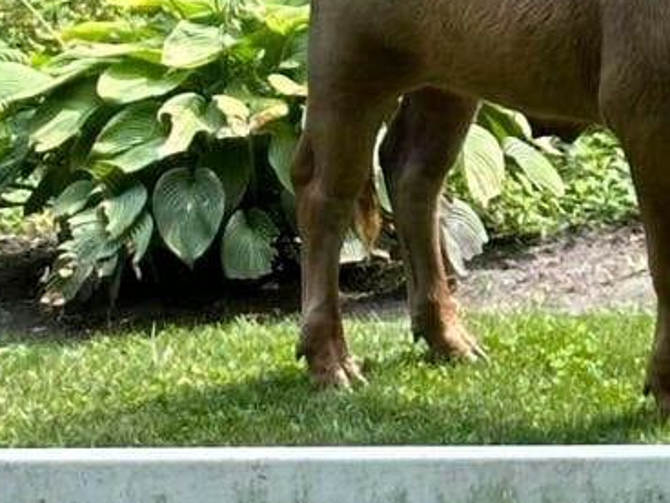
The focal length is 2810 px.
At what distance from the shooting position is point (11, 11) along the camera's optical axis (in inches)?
537

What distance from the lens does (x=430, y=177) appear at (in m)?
9.59

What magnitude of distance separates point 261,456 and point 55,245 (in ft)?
26.8

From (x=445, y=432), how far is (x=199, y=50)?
116 inches

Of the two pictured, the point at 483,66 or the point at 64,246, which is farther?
the point at 64,246

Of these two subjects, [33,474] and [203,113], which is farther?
[203,113]

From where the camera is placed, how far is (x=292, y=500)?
371cm

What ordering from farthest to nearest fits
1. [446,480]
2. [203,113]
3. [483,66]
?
[203,113] > [483,66] > [446,480]

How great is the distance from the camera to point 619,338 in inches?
370

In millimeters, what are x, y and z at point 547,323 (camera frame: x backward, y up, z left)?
(-9754, -250, -735)

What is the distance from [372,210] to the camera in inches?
391

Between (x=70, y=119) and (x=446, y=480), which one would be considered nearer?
(x=446, y=480)

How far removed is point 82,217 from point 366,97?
1993 mm

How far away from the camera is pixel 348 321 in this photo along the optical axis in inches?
413

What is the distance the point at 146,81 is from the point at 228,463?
291 inches

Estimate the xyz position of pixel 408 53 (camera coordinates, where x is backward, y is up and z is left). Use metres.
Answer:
(-9.05, 0.63, -0.24)

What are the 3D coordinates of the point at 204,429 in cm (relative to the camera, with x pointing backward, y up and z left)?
(-884, -55, 40)

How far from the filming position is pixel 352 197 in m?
9.47

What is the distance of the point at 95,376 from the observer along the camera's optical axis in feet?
31.4

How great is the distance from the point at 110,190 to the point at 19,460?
7.17m

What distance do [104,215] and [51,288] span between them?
1.39 feet

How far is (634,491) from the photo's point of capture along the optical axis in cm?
359

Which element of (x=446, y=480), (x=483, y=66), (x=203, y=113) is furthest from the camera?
(x=203, y=113)
